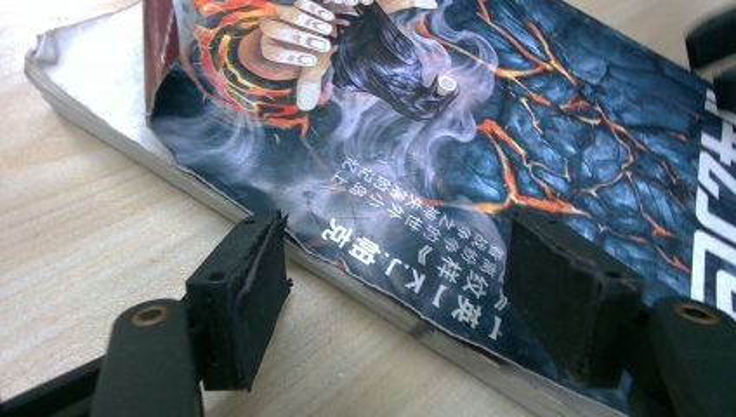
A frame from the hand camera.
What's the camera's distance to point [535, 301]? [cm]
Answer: Looks like 8.1 cm.
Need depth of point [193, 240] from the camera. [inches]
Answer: 4.3 in, roughly.
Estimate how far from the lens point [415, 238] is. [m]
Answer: About 0.111 m.
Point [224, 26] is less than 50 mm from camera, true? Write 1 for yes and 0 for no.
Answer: 0
